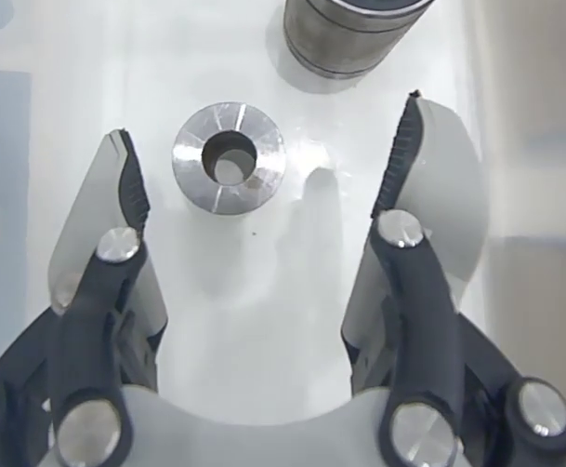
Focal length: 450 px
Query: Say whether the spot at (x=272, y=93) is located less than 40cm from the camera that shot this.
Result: Yes.
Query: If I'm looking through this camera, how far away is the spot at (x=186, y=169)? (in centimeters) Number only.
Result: 14.6
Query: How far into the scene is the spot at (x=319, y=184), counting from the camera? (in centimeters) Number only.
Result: 19.7
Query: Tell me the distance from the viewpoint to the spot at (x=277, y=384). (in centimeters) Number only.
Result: 20.2
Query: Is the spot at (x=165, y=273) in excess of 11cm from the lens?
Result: Yes.
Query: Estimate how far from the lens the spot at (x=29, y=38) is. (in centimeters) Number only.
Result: 13.9
